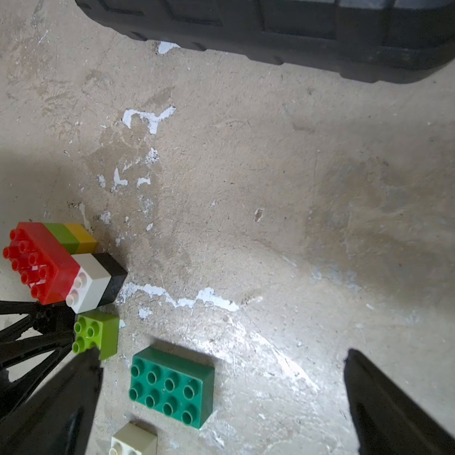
Camera view: the giraffe seen at [65, 264] left or right of the gripper?
a) left
b) right
=> a
tcp to the giraffe seen at [65, 264] along the approach axis, how far
a) 4 cm
b) 11 cm
c) 6 cm
d) 2 cm
=> b
